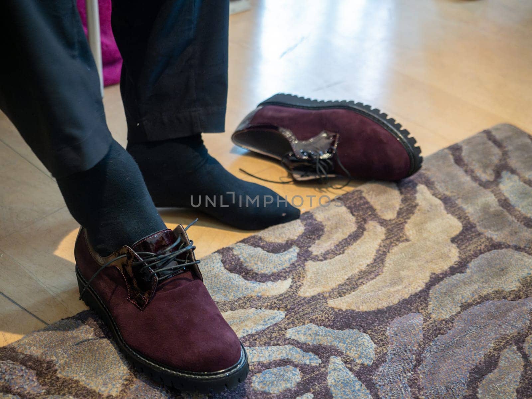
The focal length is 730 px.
- Tell me how far into the scene the black sock located at (x=205, y=180) sits, measured from the camera.
- 1.046 metres.
- I need the actual distance from the black sock located at (x=205, y=180) to the shoe tongue located at (x=162, y=244), not the on-screen one.
- 0.225 metres.
- distance camera the burgundy suede shoe located at (x=329, y=140)
- 1.193 metres.
- how far the black rubber sole located at (x=160, y=369) from the burgundy suede shoe located at (x=329, y=140)
- 0.532 metres.
- How far is the black shoelace located at (x=157, y=261) located from pixel (x=191, y=158)?
- 0.243 metres.
- How far apart are pixel (x=27, y=173) and pixel (x=72, y=331) in real space, point to point?
- 0.375 metres.
